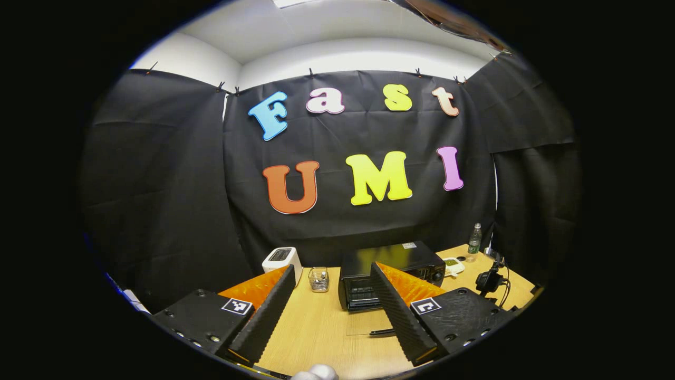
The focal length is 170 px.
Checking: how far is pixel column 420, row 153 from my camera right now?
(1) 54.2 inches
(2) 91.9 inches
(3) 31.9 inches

3

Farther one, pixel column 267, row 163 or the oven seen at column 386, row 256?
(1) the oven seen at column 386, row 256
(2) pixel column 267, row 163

2

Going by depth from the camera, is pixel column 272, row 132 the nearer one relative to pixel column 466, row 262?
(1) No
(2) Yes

1

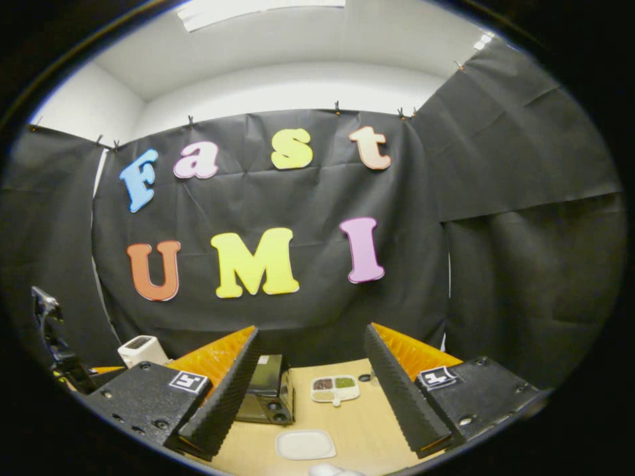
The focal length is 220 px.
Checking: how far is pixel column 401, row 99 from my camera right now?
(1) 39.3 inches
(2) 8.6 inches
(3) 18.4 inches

1

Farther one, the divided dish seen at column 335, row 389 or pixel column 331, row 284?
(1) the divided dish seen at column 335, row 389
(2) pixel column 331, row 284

2

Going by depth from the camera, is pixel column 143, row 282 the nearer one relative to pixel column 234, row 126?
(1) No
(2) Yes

2

